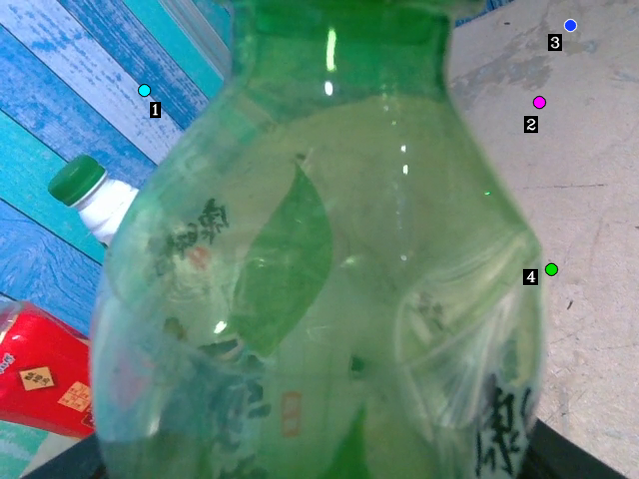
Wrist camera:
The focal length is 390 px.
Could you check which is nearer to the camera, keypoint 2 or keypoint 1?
Going with keypoint 2.

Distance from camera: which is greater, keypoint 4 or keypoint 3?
I'd go with keypoint 3.

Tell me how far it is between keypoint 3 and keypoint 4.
About 308 millimeters.

